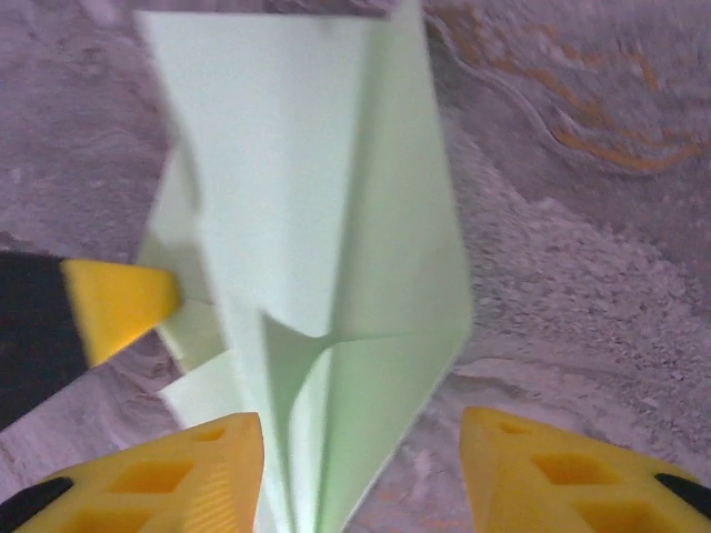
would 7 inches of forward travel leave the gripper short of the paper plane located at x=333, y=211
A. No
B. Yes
A. No
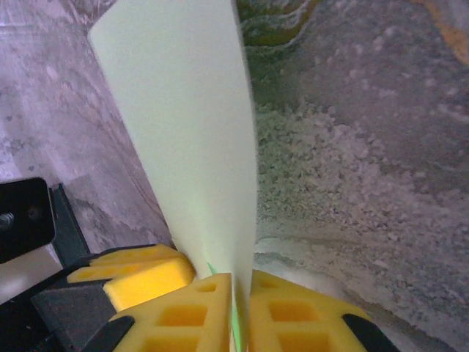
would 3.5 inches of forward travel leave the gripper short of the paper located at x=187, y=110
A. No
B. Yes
A. No
